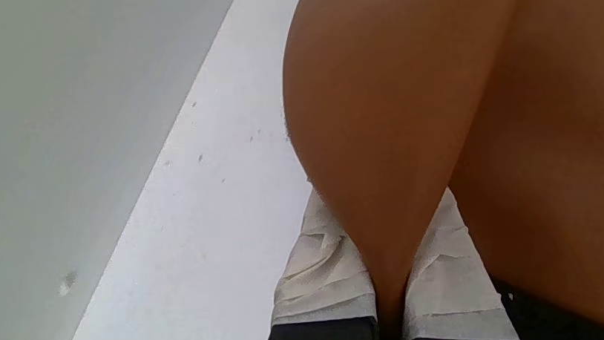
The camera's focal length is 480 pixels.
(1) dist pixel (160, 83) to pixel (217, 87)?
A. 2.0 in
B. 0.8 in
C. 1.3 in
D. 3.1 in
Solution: A. 2.0 in
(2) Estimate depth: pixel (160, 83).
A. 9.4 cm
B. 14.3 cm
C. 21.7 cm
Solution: C. 21.7 cm
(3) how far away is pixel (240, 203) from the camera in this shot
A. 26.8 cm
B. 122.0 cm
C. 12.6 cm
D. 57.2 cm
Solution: A. 26.8 cm
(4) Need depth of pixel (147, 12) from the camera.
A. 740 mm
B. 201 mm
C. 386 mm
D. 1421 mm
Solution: B. 201 mm
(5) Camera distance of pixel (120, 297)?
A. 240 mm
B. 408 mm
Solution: A. 240 mm
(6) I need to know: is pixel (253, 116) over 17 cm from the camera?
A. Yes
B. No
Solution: A. Yes
